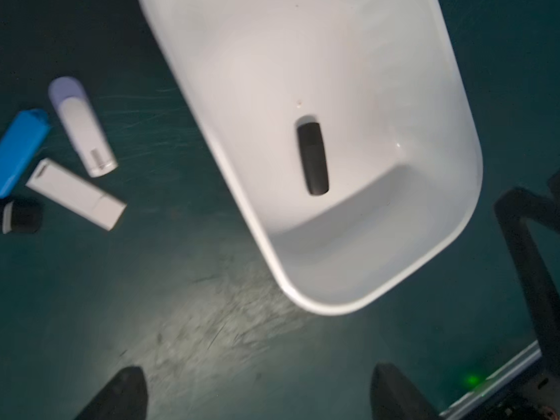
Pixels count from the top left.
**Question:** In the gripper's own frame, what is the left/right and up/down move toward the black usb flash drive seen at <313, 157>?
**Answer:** Right by 0.038 m, then down by 0.025 m

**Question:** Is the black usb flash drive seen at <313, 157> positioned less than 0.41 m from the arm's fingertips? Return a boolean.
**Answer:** True

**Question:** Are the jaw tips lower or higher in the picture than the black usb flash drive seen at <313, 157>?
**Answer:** Lower

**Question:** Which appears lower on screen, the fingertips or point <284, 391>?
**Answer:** Point <284, 391>

